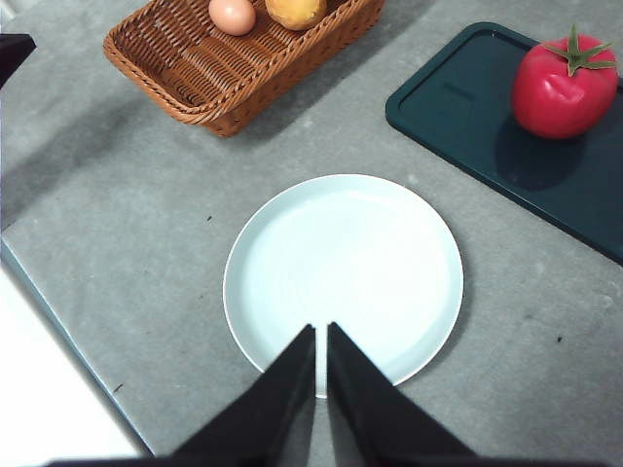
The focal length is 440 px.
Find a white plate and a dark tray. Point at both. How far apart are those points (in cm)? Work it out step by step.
White plate: at (343, 273), depth ≈ 35.7 cm
Dark tray: at (458, 108), depth ≈ 41.7 cm
Gap in the image plane ≈ 18.8 cm
Depth gap = 41.7 - 35.7 = 6.0 cm
Distance = √(gap in the image plane² + depth gap²) = √(18.8² + 6.0²) = 19.7 cm
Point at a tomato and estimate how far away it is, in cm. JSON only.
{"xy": [564, 87], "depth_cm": 33.1}
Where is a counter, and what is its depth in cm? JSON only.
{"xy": [128, 244], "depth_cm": 41.0}
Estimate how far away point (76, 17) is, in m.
0.604
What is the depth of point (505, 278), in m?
0.337
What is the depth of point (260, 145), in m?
0.441
